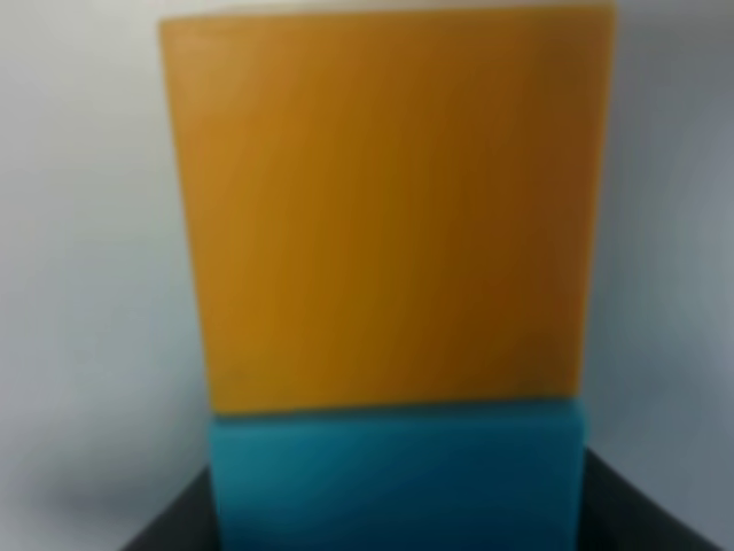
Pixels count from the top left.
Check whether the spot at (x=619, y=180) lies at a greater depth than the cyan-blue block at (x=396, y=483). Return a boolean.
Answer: true
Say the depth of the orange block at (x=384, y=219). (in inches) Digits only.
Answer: 3.2
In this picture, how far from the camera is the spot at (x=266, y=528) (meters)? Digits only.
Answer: 0.092
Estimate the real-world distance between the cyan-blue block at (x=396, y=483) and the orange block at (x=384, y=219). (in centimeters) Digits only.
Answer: 3.4
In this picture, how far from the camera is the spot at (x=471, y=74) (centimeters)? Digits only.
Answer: 7.7
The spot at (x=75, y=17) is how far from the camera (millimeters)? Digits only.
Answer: 113
